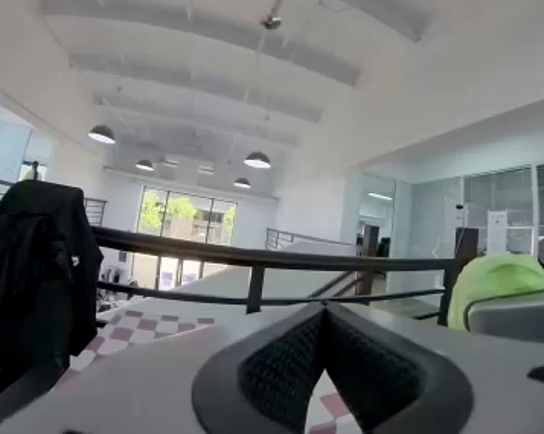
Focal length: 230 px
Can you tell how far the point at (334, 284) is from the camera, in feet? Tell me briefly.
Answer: Roughly 8.7 ft.
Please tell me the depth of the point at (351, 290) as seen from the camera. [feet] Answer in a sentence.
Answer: Its depth is about 9.1 ft.
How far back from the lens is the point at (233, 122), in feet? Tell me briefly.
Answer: Looks like 18.9 ft.
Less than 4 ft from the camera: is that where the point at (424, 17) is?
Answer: nope
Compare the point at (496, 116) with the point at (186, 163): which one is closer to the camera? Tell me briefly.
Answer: The point at (496, 116), by the look of it.
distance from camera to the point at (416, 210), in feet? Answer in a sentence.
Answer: I'd say 13.8 ft.
